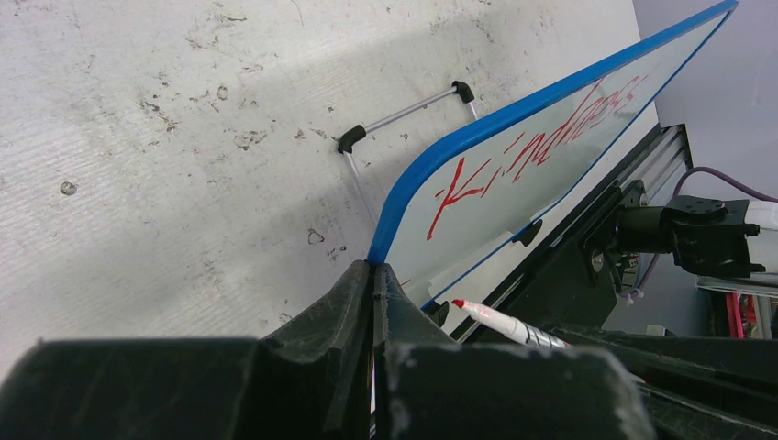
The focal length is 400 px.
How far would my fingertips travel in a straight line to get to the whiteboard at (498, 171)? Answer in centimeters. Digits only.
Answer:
6.7
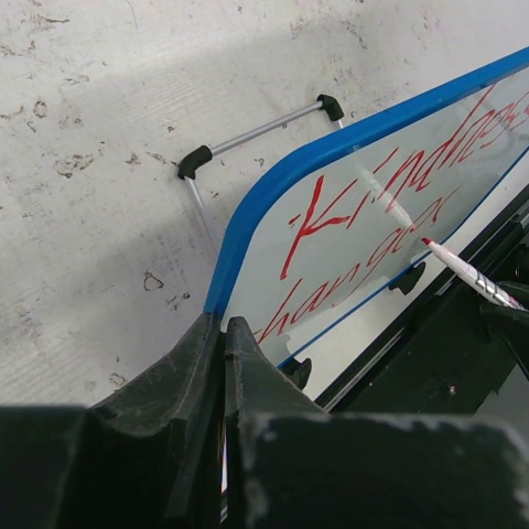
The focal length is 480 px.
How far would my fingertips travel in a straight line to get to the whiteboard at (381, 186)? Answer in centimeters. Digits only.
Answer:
7.5
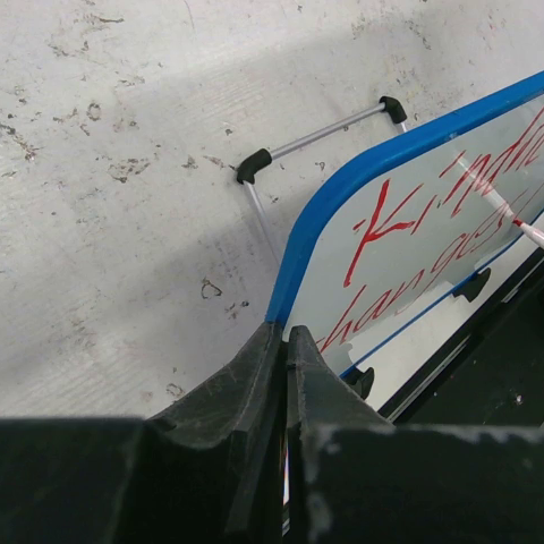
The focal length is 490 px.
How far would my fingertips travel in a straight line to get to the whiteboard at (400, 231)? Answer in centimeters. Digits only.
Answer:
5.3
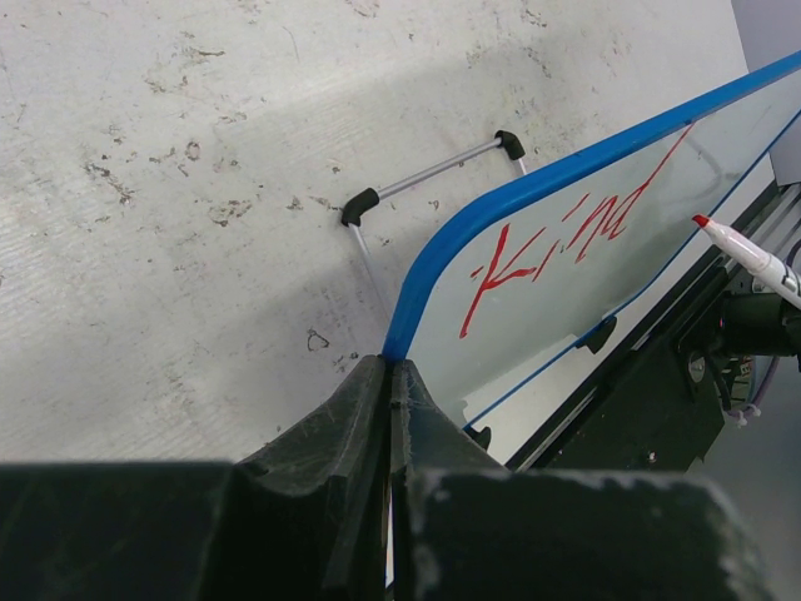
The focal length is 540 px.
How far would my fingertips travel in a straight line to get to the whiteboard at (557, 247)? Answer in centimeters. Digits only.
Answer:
6.6
